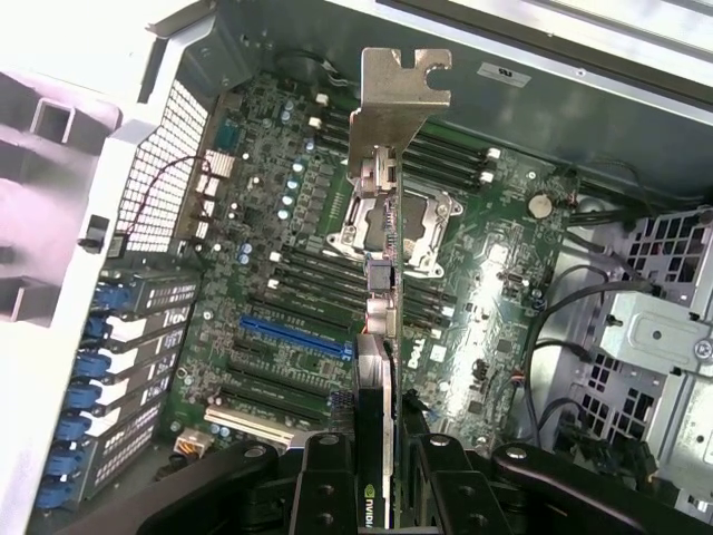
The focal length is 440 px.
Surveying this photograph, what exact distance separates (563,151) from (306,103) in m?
0.212

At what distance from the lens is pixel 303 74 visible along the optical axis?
34.9 centimetres

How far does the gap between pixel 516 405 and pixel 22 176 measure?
479 mm

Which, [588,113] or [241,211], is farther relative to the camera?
[241,211]

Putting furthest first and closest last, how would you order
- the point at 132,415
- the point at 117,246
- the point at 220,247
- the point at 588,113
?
1. the point at 220,247
2. the point at 132,415
3. the point at 588,113
4. the point at 117,246

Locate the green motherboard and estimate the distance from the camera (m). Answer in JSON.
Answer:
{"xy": [279, 255], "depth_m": 0.352}

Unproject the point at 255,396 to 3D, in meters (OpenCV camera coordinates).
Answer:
(-0.085, 0.106, 0.374)

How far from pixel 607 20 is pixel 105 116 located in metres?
0.461

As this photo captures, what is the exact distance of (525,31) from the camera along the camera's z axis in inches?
8.71

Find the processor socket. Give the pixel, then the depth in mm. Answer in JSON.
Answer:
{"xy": [429, 227], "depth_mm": 369}

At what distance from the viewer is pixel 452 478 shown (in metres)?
0.090

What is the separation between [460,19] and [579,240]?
23.9cm

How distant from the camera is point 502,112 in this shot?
0.307 m

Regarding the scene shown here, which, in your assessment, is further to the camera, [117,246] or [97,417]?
[97,417]

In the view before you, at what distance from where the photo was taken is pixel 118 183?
8.72 inches

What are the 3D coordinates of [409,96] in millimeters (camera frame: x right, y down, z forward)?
(14, -46, 115)

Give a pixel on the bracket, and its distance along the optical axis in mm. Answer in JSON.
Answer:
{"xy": [401, 96], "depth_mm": 115}

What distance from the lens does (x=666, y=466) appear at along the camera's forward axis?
0.297m

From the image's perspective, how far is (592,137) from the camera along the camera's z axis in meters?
0.300

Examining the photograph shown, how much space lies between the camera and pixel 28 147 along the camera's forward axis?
0.384m

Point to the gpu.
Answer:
(384, 334)
